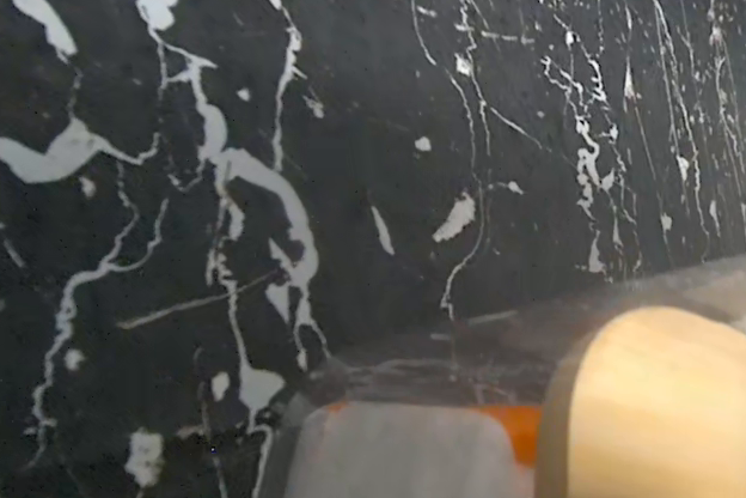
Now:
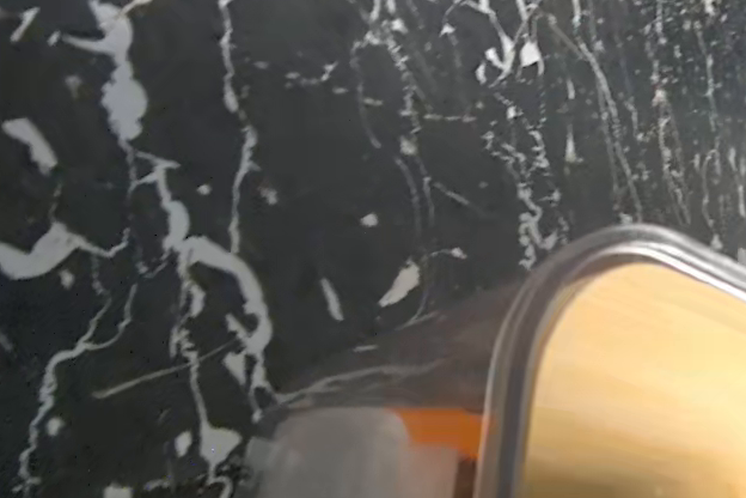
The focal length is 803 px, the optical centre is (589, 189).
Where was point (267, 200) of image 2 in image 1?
[313, 113]
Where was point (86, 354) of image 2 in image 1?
[110, 277]
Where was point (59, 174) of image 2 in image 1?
[78, 62]
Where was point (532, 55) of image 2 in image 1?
out of view
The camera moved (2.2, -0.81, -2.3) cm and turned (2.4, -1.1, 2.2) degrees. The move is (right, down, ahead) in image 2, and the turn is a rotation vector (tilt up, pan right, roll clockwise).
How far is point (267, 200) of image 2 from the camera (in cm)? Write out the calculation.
In image 1: (313, 113)
Lens distortion: small
Corrected for the turn = (313, 113) rotated by (-2.4, 1.1, -2.2) degrees = (329, 157)
Shift in x = 329 - 267 = 62 px
Pixels from centre = 329 - 589 = -260 px
Depth = (focal length * move right - pixels from centre * move ahead) / shift = (803 * 2.2 - (-260) * (-2.3)) / 62 = (1766.6 - 598) / 62 = 1168.6 / 62 = 18.8 cm
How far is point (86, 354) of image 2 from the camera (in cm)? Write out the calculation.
In image 1: (110, 277)
Lens distortion: small, but non-square pixels can throw off triangulation
Depth by eye ~ 15.4 cm
